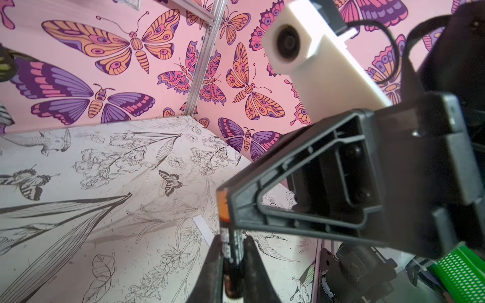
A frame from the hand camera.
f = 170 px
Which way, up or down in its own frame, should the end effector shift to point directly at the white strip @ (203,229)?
Down.
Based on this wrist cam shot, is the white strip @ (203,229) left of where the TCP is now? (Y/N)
Y.
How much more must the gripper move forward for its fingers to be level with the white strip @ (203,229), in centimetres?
~20.8 centimetres.
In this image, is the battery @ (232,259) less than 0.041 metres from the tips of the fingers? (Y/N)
Y.
